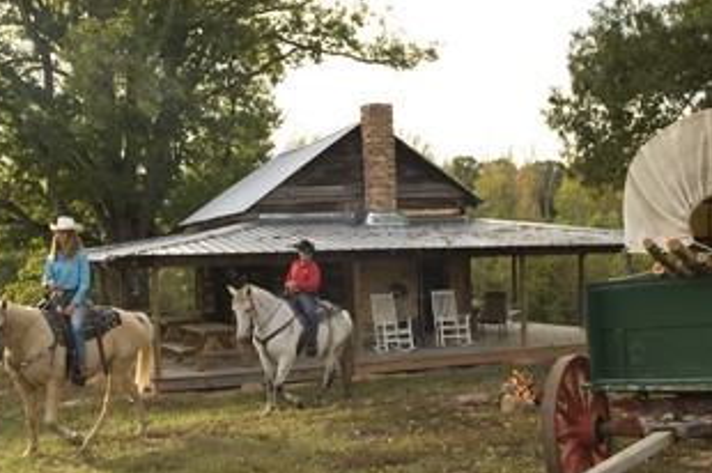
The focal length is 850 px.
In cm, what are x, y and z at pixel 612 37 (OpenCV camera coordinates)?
(661, -512, 2206)

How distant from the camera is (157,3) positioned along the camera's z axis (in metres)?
24.4

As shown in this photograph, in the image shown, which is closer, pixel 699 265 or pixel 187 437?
pixel 699 265

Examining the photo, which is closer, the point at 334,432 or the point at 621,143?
the point at 334,432

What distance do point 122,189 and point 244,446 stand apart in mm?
15209

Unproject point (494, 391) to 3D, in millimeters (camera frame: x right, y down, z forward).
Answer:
(2076, 2317, 12663)

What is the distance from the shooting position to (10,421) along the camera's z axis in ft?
43.2

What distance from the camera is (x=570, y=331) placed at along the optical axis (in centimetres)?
2149

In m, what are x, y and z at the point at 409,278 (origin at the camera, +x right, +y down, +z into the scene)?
(1.26, 1.00, 19.84)

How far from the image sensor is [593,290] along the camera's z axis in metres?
6.31

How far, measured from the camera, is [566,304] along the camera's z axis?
30088 millimetres

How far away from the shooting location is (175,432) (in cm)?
1078

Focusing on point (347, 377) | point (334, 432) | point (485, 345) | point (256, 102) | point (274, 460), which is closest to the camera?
point (274, 460)

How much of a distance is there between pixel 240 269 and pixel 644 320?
15080 millimetres

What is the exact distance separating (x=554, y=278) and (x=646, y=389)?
80.0 feet

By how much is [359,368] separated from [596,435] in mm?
9603

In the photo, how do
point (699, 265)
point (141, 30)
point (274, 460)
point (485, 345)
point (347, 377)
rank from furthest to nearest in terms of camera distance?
1. point (141, 30)
2. point (485, 345)
3. point (347, 377)
4. point (274, 460)
5. point (699, 265)

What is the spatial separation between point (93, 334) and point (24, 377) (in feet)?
3.08

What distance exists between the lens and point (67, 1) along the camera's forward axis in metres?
23.4

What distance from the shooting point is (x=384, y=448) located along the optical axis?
8744 millimetres

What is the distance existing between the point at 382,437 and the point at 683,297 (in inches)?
183

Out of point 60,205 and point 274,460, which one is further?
point 60,205

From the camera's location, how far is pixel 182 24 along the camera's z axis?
24.4 m
